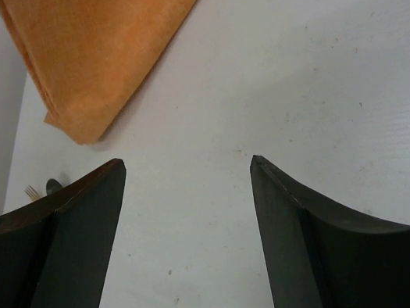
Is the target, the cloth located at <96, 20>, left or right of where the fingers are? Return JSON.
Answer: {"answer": "left"}
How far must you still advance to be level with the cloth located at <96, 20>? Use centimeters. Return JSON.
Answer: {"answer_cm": 25.3}
